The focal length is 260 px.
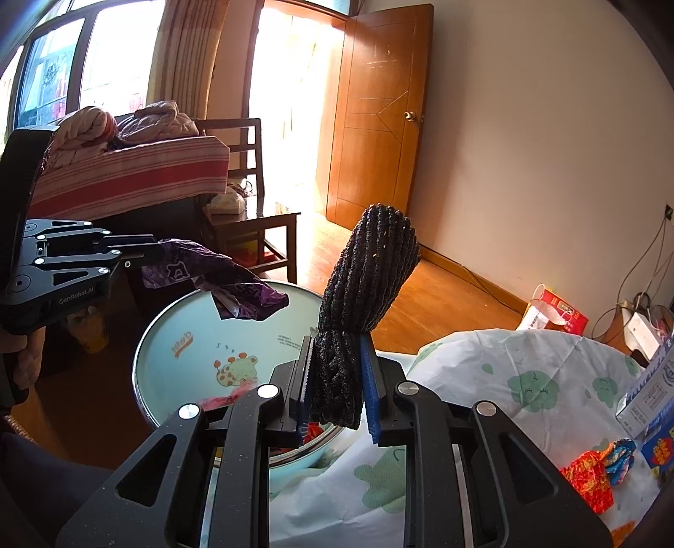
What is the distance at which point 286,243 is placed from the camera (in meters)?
1.171

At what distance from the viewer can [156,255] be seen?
18.1cm

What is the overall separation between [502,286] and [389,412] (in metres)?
1.767

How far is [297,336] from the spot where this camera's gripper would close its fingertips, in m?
0.222

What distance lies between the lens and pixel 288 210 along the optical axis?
3.676 ft

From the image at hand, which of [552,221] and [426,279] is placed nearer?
[552,221]

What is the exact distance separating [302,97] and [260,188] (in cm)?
246.1

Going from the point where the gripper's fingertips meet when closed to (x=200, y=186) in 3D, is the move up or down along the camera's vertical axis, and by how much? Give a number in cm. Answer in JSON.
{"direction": "up", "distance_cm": 32.9}

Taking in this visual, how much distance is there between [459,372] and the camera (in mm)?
198

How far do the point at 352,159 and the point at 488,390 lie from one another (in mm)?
2051

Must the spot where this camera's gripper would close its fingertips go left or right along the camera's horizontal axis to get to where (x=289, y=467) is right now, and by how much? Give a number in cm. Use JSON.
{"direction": "left", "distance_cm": 3.1}

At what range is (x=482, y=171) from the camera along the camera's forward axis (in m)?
1.340

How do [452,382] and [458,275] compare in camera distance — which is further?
[458,275]

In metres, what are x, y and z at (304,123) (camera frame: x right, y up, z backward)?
(-0.384, 2.011, -2.989)

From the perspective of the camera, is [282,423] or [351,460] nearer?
[282,423]

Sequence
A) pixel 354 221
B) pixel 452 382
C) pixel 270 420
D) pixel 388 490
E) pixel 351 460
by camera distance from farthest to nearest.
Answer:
pixel 354 221, pixel 452 382, pixel 351 460, pixel 388 490, pixel 270 420

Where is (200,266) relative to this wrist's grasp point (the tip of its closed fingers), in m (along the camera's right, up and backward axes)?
(-0.112, 0.045, -0.069)

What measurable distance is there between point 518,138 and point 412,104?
729 millimetres

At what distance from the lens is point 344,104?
70.92 inches

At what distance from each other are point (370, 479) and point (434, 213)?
5.972 feet

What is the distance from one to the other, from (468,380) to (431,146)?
1.758 meters

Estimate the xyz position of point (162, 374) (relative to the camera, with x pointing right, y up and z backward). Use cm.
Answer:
(-18.3, -10.4, -22.1)

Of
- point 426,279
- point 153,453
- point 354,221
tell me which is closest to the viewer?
point 153,453

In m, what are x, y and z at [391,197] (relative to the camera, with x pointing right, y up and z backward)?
(0.423, 0.574, -1.797)

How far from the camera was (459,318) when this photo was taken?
51.08 inches

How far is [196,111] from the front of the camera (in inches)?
44.05

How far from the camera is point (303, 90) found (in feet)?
9.148
